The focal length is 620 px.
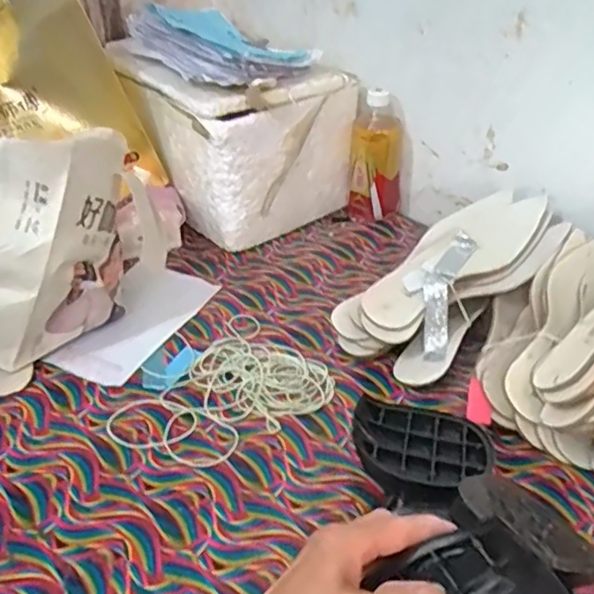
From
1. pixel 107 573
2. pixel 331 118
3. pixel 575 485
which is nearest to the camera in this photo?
pixel 107 573

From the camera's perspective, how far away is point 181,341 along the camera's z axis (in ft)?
2.338

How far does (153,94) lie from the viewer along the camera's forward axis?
0.881 metres

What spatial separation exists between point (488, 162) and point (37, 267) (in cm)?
57.6

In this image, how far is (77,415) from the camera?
2.037ft

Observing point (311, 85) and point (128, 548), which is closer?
point (128, 548)

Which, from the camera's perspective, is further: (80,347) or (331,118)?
(331,118)

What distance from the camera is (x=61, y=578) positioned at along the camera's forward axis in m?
0.479

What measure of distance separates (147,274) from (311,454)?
34.1 cm

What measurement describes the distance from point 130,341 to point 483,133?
0.522m

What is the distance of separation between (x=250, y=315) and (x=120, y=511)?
29.3cm

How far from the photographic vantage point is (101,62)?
2.872 ft

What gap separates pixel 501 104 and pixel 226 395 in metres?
0.502

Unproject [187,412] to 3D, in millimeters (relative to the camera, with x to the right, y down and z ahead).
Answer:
(-110, 115, 621)

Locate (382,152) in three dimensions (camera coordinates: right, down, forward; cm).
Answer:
(12.1, -20.7, 88.5)

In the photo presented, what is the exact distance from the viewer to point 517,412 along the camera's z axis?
1.857 feet

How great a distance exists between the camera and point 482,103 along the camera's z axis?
0.807m

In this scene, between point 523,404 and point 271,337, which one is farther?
point 271,337

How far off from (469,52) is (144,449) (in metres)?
0.626

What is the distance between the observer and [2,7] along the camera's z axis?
860 millimetres

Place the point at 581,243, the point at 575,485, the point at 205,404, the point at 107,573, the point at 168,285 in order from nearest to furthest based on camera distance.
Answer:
the point at 107,573 → the point at 575,485 → the point at 205,404 → the point at 581,243 → the point at 168,285

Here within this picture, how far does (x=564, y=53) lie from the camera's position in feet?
2.335

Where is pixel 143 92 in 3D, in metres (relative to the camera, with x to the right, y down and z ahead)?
(-0.222, -0.296, 0.896)
